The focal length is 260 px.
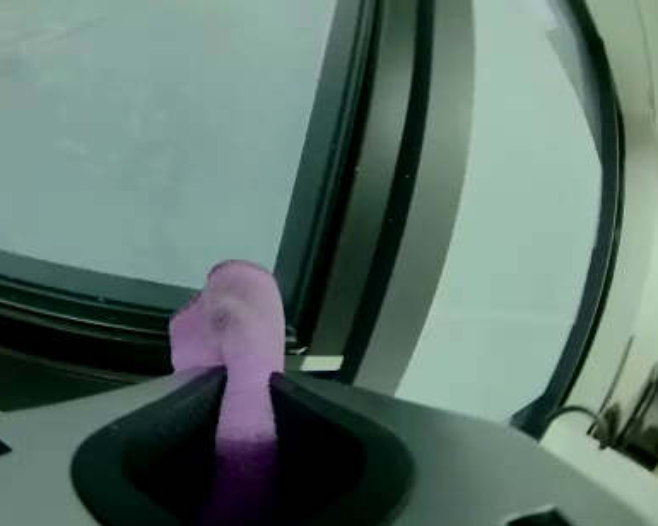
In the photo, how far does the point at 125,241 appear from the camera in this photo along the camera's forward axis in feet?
0.579

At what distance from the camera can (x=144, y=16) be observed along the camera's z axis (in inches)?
5.08

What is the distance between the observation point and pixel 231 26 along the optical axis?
0.170 meters

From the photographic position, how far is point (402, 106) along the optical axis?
0.172 metres

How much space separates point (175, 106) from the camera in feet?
0.551

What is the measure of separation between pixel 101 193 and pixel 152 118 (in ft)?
0.260

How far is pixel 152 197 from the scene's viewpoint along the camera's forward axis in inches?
7.07

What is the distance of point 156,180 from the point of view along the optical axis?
0.177 meters

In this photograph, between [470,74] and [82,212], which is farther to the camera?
[470,74]

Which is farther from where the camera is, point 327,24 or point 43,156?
point 327,24

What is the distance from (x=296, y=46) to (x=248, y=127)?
99mm

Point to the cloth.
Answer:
(231, 321)

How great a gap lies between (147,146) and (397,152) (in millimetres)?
199

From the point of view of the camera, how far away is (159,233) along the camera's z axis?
19.0 cm

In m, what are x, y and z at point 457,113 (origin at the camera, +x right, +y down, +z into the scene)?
(0.112, -0.119, 0.194)

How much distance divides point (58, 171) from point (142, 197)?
3.20 inches

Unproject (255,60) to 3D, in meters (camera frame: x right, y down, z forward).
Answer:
(-0.058, -0.186, 0.189)
